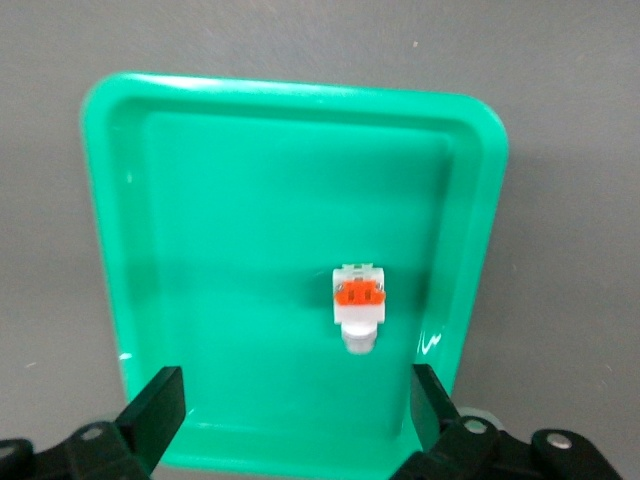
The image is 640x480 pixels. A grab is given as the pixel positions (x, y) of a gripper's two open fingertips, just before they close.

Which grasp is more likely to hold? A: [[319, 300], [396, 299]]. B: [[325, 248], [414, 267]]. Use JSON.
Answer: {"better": "A", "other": "slips"}

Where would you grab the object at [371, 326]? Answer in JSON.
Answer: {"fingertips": [[322, 302], [395, 302]]}

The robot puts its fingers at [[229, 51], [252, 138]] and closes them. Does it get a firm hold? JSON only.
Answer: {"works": true}

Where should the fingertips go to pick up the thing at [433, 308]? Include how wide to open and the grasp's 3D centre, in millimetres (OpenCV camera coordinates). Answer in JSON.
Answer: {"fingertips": [[288, 65], [296, 132]], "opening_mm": 41, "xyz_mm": [-20, -92, 248]}

